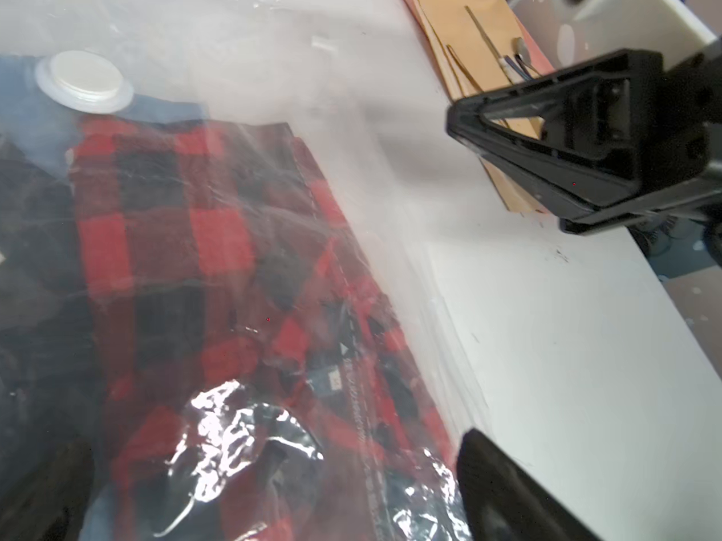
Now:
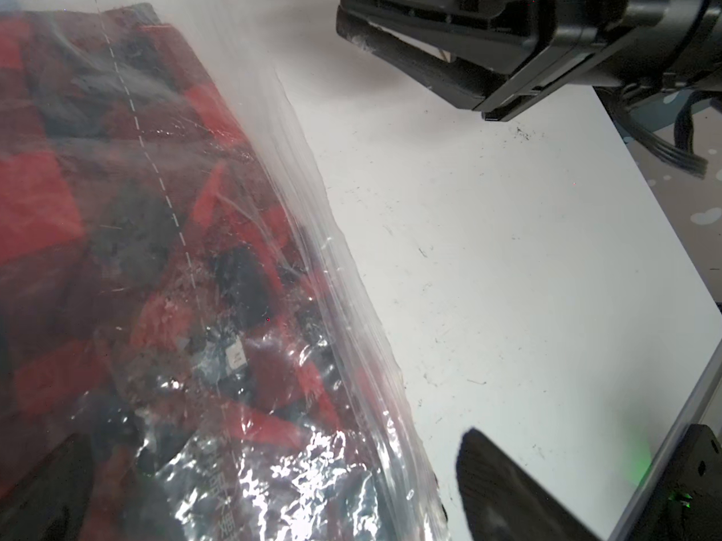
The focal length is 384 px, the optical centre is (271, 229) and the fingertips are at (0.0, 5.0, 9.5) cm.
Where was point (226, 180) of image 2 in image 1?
[337, 249]
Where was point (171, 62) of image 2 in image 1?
[301, 163]
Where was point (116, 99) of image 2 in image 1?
[270, 183]
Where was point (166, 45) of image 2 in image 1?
[298, 152]
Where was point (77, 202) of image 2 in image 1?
[249, 245]
